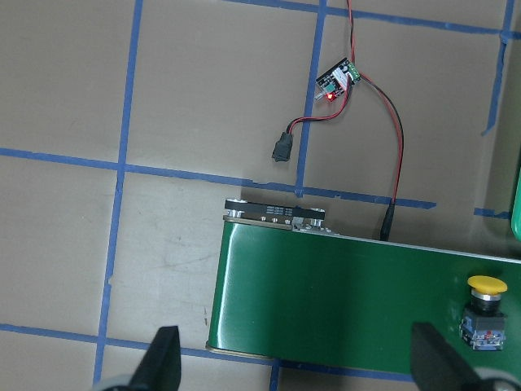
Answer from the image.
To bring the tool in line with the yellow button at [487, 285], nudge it right.
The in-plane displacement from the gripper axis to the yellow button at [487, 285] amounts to 24.0cm to the right and 7.3cm down.
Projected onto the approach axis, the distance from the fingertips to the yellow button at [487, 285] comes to 26.2cm.
